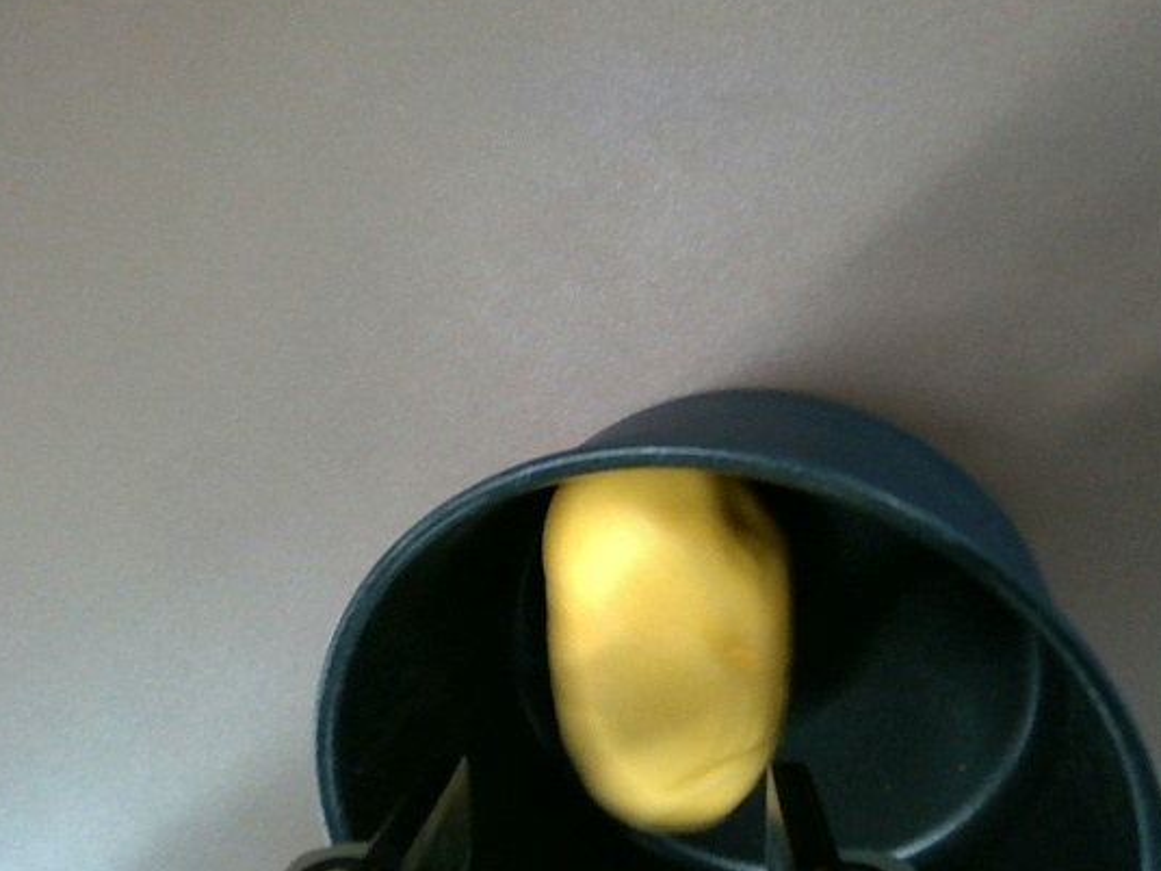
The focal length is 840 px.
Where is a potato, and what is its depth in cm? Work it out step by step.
Location: (668, 644)
Opposite edges: (548, 656), (792, 644)
Apparent size = sqrt((792 - 548)^2 + (656 - 644)^2) = 244 px
True size ≈ 5.1 cm
Distance = focal length * true size / apparent size = 840 * 5.1 / 244 = 17.6 cm
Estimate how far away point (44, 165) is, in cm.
25.6
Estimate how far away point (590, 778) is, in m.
0.182
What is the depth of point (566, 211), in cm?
21.8
